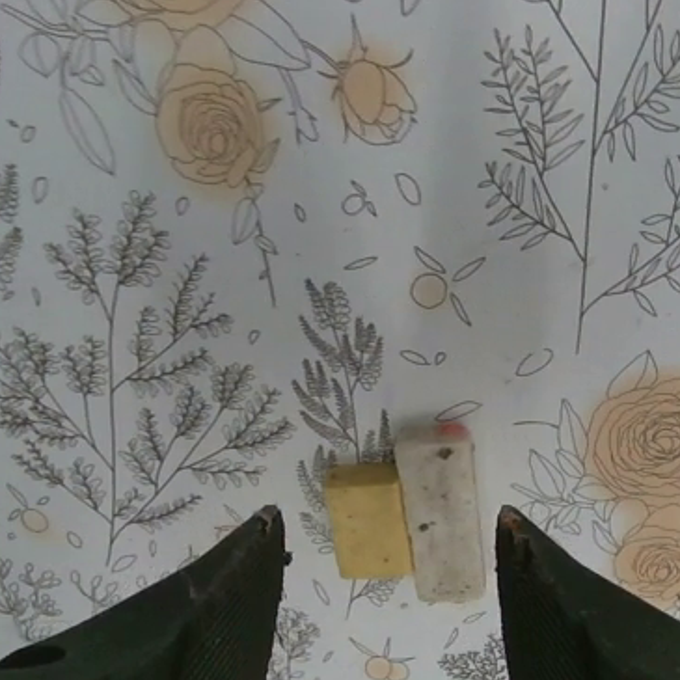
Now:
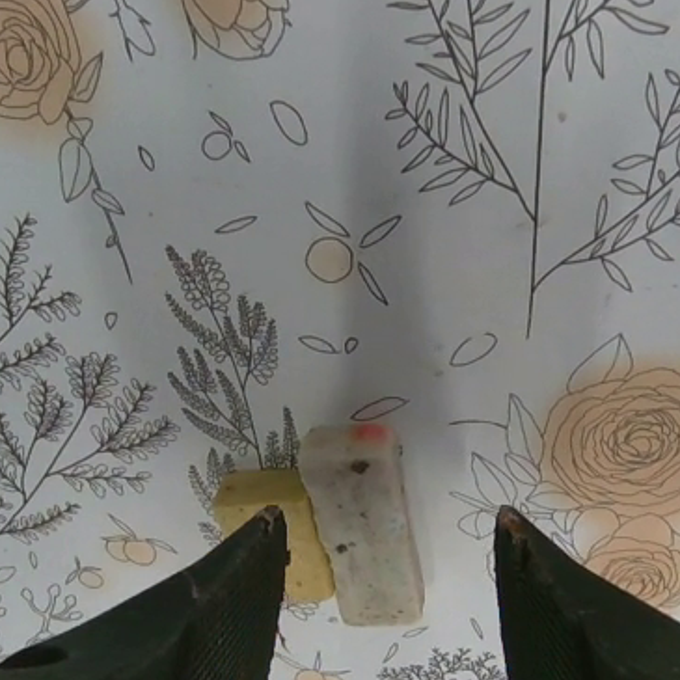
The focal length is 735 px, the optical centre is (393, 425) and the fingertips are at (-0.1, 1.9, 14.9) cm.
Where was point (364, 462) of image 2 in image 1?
[449, 449]
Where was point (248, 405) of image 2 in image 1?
[354, 407]
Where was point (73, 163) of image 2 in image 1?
[244, 215]
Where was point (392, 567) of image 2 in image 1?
[465, 544]
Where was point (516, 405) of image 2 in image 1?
[567, 408]
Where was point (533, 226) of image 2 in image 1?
[583, 266]
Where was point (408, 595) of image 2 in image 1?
[476, 571]
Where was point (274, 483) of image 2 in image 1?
[370, 473]
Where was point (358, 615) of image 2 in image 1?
[432, 591]
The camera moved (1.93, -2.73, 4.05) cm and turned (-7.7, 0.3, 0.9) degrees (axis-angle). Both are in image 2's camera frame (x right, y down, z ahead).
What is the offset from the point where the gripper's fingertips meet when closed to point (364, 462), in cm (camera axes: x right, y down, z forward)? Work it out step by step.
Match in image 1: (449, 449)
Lens distortion: small
Without the rotation = (449, 449) rotated by (7.7, -0.3, -0.9) degrees = (445, 349)
Disparity in y = 349 − 462 = -113 px
Pixels from centre = 349 − 425 = -76 px
Depth = (focal length × move down − pixels from centre × move ahead) ÷ disparity = (735 × (-2.73) − (-76) × 4.05) ÷ (-113) = (-2006.55 − (-307.8)) ÷ (-113) = -1698.75 ÷ (-113) = 15.0 cm
Right of the camera = (x − centre x) × depth ÷ focal length = (364 − 393) × 15.0 ÷ 735 = -0.6 cm
Down from the camera = (y − centre y) × depth ÷ focal length = (462 − 425) × 15.0 ÷ 735 = 0.8 cm
From the fingertips = (right, down, depth) − fingertips = (-0.6, 0.8, 15.0) − (-0.1, 1.9, 14.9) = (-0.5, -1.1, 0.1) cm
Would the fingertips close on that exact spot? maybe
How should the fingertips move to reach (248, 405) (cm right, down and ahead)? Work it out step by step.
Match in image 1: (354, 407)
Lens distortion: small
Without the rotation = (354, 407) rotated by (7.7, -0.3, -0.9) degrees = (349, 308)
Disparity in x = 349 − 248 = 101 px
Pixels from centre = 349 − 393 = -44 px
Depth = (focal length × move right − pixels from centre × move ahead) ÷ disparity = (735 × 1.93 − (-44) × 4.05) ÷ 101 = (1418.55 − (-178.2)) ÷ 101 = 1596.75 ÷ 101 = 15.8 cm
Right of the camera = (x − centre x) × depth ÷ focal length = (248 − 393) × 15.8 ÷ 735 = -3.1 cm
Down from the camera = (y − centre y) × depth ÷ focal length = (405 − 425) × 15.8 ÷ 735 = -0.4 cm
From the fingertips = (right, down, depth) − fingertips = (-3.1, -0.4, 15.8) − (-0.1, 1.9, 14.9) = (-3.0, -2.3, 0.9) cm
Would the fingertips close on that exact spot? no
